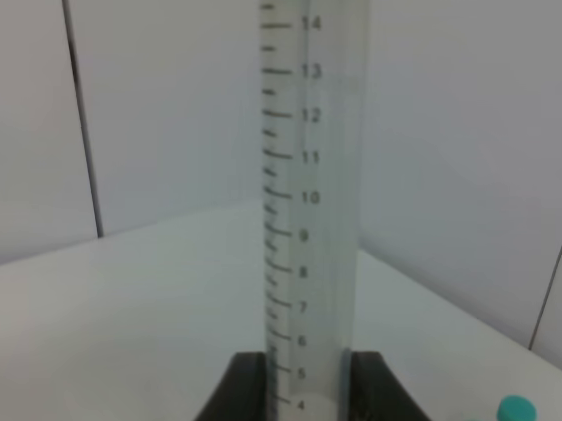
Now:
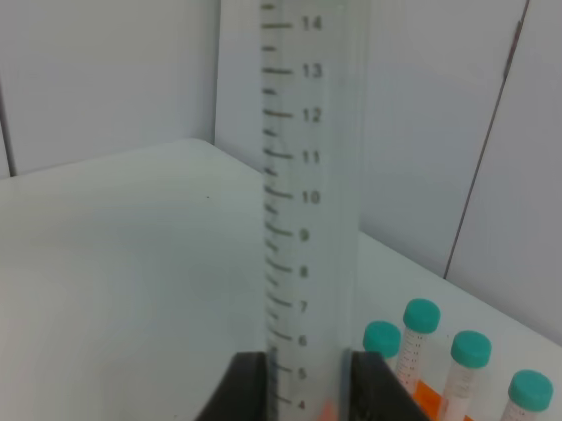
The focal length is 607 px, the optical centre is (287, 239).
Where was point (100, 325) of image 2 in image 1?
[183, 397]
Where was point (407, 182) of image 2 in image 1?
[490, 249]
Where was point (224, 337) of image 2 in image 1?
hidden
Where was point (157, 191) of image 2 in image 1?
[234, 251]
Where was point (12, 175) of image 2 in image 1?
[99, 236]
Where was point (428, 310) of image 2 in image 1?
[525, 411]
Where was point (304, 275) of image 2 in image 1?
moved
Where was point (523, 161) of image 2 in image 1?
out of view
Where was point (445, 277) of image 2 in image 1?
[531, 349]
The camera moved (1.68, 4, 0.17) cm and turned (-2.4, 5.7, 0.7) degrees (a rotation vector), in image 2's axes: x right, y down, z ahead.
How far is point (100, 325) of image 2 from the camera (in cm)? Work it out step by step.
Same point in image 1: (183, 397)
Lens distortion: small
Without the rotation = (183, 397) rotated by (2.4, -5.7, -0.7) degrees = (123, 375)
Disparity in y = 375 - 325 = 50 px
Pixels from centre = 375 - 239 = 136 px
Depth = (focal length * move down - pixels from centre * move ahead) / disparity = (607 * 4 - 136 * 0.17) / 50 = (2428 - 23.12) / 50 = 2404.88 / 50 = 48.1 cm
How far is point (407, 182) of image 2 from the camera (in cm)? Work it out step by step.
Same point in image 1: (490, 249)
Lens distortion: small
Without the rotation = (490, 249) rotated by (2.4, -5.7, -0.7) degrees = (425, 222)
Disparity in y = 222 - 182 = 40 px
Pixels from centre = 222 - 239 = -17 px
Depth = (focal length * move down - pixels from centre * move ahead) / disparity = (607 * 4 - (-17) * 0.17) / 40 = (2428 - (-2.89)) / 40 = 2430.89 / 40 = 60.8 cm
